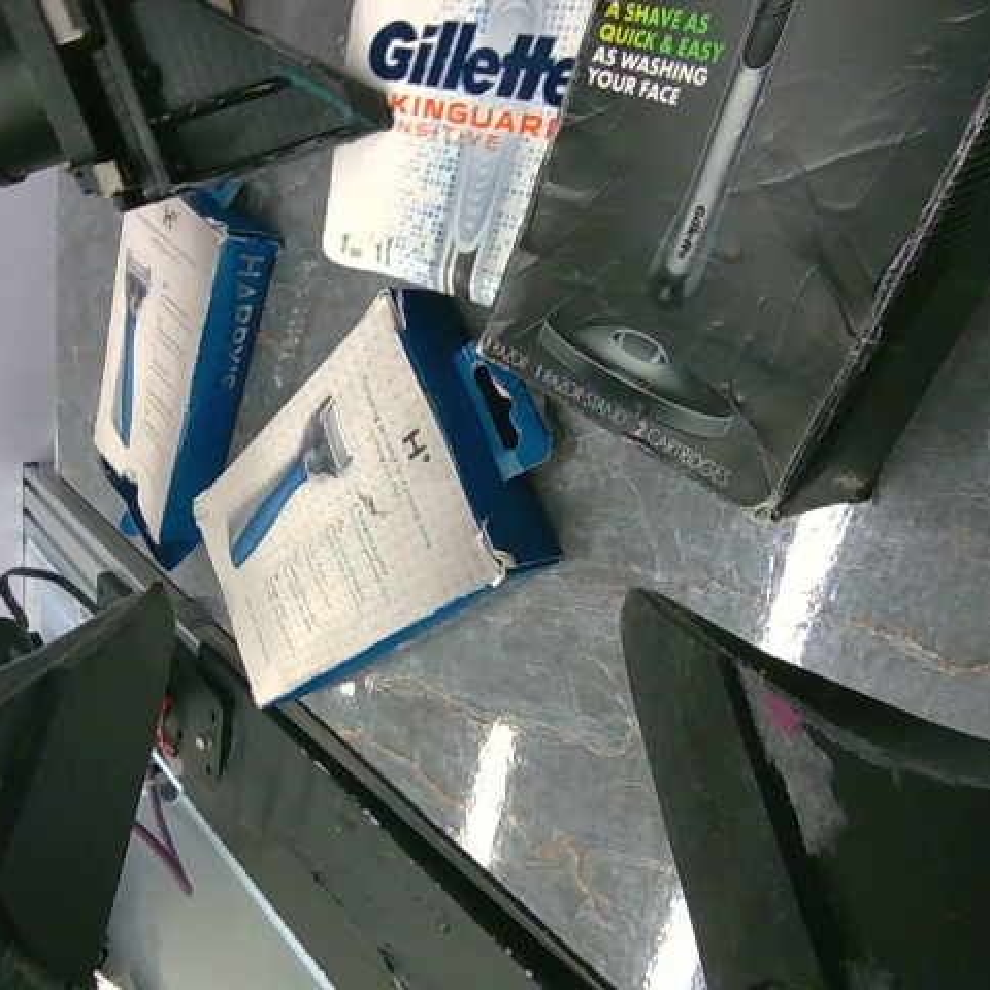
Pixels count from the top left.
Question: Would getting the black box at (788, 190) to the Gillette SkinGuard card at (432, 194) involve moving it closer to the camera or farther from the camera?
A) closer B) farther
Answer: B

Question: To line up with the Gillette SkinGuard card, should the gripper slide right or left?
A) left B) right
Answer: B

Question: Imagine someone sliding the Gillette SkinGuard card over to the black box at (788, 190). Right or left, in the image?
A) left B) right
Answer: B

